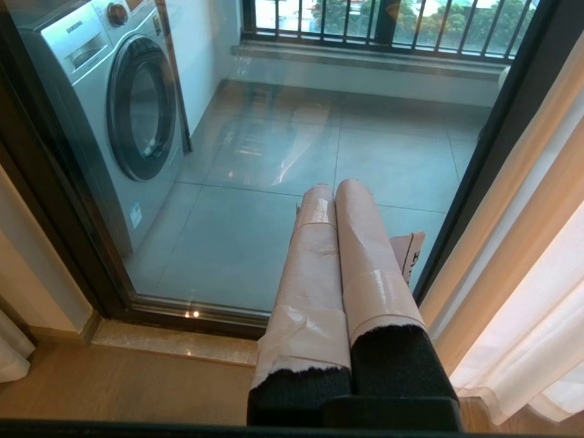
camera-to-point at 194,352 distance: 1.244 m
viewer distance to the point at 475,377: 1.072 m
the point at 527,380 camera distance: 0.950 m
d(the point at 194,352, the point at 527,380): 0.944 m
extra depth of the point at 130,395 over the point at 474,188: 0.294 m
